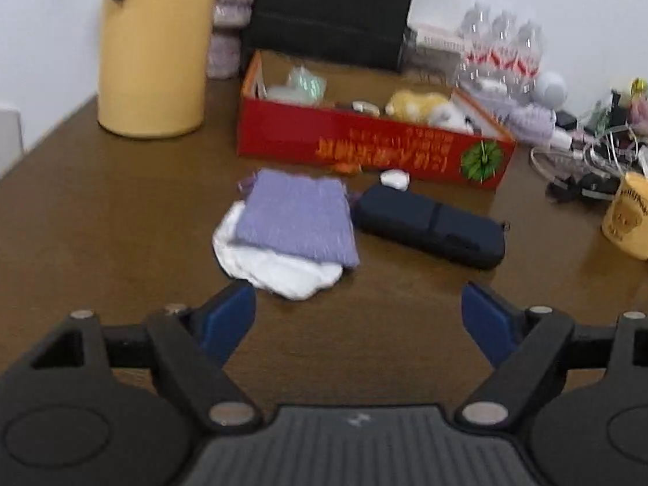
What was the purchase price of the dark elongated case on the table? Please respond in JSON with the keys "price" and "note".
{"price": null, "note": "The price cannot be determined from the photo."}
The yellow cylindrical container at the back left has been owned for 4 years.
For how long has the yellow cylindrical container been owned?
4 years.
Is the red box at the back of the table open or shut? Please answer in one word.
Open
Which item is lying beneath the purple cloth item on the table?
A white cloth item.
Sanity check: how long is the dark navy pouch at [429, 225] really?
143mm
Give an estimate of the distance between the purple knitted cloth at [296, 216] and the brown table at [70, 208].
202mm
